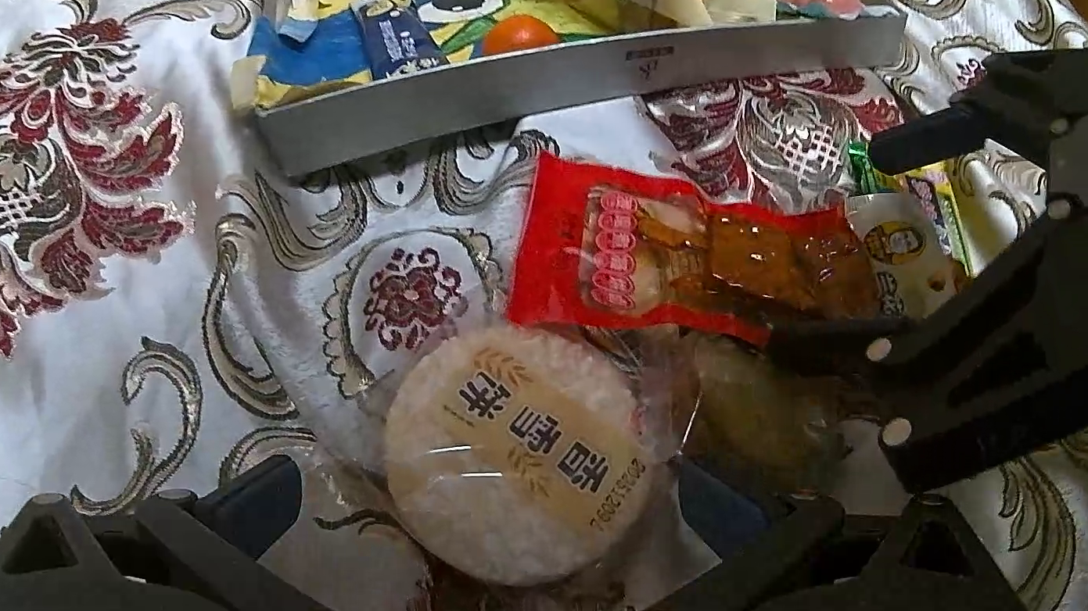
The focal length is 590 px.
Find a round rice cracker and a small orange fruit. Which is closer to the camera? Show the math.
Round rice cracker: pixel (518, 458), depth ≈ 14.1 cm
Small orange fruit: pixel (522, 33), depth ≈ 22.9 cm
Depths: 14.1 < 22.9
Closer: round rice cracker
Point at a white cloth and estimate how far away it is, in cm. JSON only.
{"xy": [93, 328], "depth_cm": 16.5}
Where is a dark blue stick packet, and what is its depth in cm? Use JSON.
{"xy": [398, 36], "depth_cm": 27.5}
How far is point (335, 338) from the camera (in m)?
0.178
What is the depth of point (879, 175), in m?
0.219
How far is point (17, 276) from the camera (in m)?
0.159
